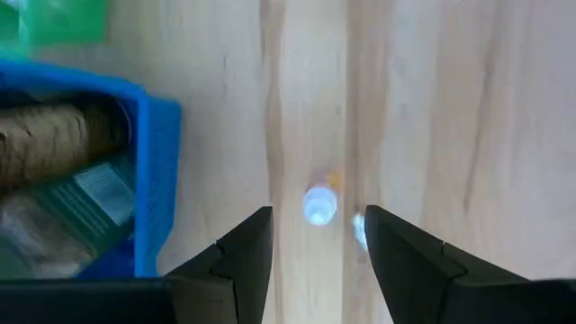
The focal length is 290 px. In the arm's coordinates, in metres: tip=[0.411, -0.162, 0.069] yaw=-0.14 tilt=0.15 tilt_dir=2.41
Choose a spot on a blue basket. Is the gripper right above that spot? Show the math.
Blue basket: pixel (155, 112)
Where the gripper would land: (322, 164)
Error right in the image ≈ -0.081 m
Error up in the image ≈ 0.035 m
Image right, in the arm's axes = (cos(yaw), sin(yaw)) = (cos(-0.14), sin(-0.14)) = (0.990, -0.140)
Image up, in the arm's axes = (-sin(yaw), cos(yaw)) = (0.140, 0.990)
Move = error right × image right + error up × image up = -0.081 × (0.990, -0.140) + 0.035 × (0.140, 0.990) = (-0.075, 0.046) m
New position = tip + move = (0.411, -0.162) + (-0.075, 0.046) = (0.336, -0.116) m
Distance to move = √((-0.075)² + 0.046²) = 0.088 m
Lined up (within 0.02 m)? 0.088 ≥ 0.02, so no
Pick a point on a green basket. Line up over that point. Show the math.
Green basket: pixel (73, 16)
Where the gripper would land: (322, 164)
Error right in the image ≈ -0.134 m
Error up in the image ≈ 0.084 m
Image right, in the arm's axes = (cos(yaw), sin(yaw)) = (cos(-0.14), sin(-0.14)) = (0.990, -0.140)
Image up, in the arm's axes = (-sin(yaw), cos(yaw)) = (0.140, 0.990)
Move = error right × image right + error up × image up = -0.134 × (0.990, -0.140) + 0.084 × (0.140, 0.990) = (-0.121, 0.102) m
New position = tip + move = (0.411, -0.162) + (-0.121, 0.102) = (0.290, -0.060) m
Distance to move = √((-0.121)² + 0.102²) = 0.158 m
Lined up before the move (within 0.02 m)? 0.158 ≥ 0.02, so no
